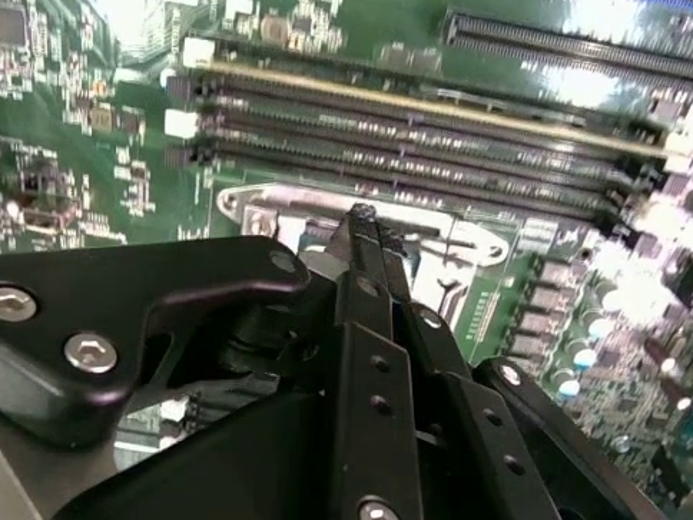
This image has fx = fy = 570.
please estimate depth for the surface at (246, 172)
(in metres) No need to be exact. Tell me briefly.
The surface at (246, 172) appears at a camera distance of 0.19 metres.
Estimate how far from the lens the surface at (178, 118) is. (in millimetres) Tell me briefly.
The range from the camera to the surface at (178, 118) is 167 millimetres.
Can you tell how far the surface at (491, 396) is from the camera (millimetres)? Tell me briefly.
The distance from the camera to the surface at (491, 396) is 98 millimetres.
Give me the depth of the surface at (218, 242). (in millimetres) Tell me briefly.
From the lens, the surface at (218, 242) is about 107 millimetres away.
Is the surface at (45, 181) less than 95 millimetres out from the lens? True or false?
False
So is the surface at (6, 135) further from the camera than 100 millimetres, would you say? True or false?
True
